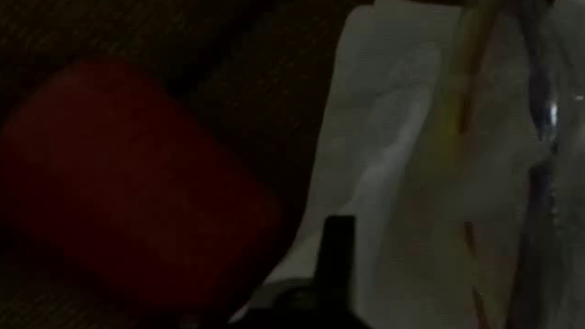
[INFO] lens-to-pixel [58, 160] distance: 8 inches
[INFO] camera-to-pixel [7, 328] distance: 9 inches
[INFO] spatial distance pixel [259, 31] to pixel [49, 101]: 4 inches
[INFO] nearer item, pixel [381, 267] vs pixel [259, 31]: Pixel [381, 267]
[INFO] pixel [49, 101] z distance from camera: 8 inches
